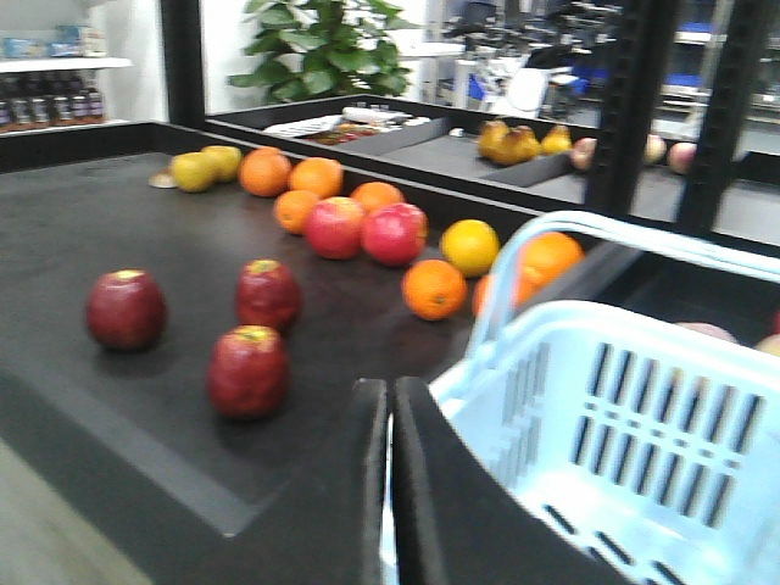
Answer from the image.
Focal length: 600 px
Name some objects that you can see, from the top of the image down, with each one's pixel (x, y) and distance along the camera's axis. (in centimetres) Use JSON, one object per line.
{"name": "yellow pear", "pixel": [491, 133], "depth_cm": 152.8}
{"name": "yellow pear", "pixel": [557, 140], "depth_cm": 154.2}
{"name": "yellow pear", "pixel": [521, 144], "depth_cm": 147.3}
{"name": "yellow fruit", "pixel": [227, 159], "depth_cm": 122.9}
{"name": "orange fruit", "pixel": [266, 172], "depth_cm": 114.6}
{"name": "yellow fruit", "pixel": [193, 172], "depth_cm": 115.5}
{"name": "orange fruit", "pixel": [323, 176], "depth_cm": 109.1}
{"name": "orange fruit", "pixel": [372, 196], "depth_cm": 96.5}
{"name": "orange fruit", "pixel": [291, 210], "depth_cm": 96.8}
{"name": "red apple", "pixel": [333, 227], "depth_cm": 86.2}
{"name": "red apple", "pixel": [394, 234], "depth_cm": 84.0}
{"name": "yellow fruit", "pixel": [472, 246], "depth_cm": 82.5}
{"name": "orange fruit", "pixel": [546, 256], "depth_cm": 77.6}
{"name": "orange fruit", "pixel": [432, 289], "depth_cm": 70.4}
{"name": "red apple", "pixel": [267, 293], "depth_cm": 64.3}
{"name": "red apple", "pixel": [126, 308], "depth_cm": 60.3}
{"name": "red apple", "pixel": [248, 373], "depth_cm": 50.7}
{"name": "light blue plastic basket", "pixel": [651, 446], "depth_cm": 44.6}

